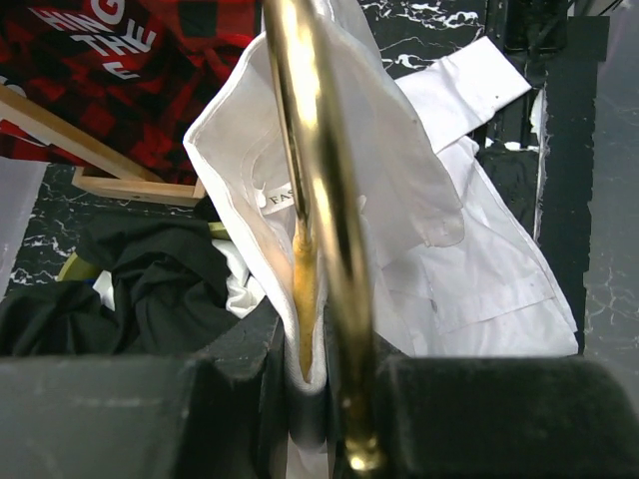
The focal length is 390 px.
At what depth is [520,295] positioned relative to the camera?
41.6cm

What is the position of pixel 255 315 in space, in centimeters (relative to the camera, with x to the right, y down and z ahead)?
(-1.6, 2.0, 10.7)

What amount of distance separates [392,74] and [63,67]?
0.409m

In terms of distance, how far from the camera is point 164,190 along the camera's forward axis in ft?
1.752

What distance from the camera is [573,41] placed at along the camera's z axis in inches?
18.86

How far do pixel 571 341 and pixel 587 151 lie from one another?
0.725ft

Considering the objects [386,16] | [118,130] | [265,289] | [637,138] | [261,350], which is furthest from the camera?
[386,16]

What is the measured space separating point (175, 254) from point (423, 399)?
1.075ft

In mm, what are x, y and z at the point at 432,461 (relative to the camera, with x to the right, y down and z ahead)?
(9, 16, 29)

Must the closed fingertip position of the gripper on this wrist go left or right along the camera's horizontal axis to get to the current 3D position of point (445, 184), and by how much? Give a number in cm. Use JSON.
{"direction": "right", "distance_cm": 7.0}

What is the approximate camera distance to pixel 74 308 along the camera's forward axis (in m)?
0.372

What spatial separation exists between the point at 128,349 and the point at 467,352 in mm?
336

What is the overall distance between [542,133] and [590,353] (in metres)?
0.254

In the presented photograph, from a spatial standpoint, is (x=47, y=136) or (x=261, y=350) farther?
(x=47, y=136)

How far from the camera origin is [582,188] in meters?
0.437

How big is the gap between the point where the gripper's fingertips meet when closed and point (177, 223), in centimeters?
23.8

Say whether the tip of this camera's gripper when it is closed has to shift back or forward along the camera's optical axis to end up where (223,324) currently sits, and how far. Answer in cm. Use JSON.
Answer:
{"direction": "forward", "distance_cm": 16.7}

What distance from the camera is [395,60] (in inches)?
21.31

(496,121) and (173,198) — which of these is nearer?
(496,121)

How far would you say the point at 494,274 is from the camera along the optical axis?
0.429m

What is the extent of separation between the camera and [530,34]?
19.40 inches

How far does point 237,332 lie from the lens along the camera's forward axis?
95 mm

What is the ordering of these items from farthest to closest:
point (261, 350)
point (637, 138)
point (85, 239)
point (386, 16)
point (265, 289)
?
point (386, 16) > point (637, 138) > point (85, 239) > point (265, 289) > point (261, 350)

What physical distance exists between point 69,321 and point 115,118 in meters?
0.287

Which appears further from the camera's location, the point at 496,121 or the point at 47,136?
the point at 496,121

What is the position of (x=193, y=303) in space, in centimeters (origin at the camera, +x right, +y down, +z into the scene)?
(-10.1, 5.3, 33.3)

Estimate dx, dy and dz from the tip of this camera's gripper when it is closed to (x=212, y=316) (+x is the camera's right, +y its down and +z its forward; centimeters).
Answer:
(-8.1, 4.3, 17.4)
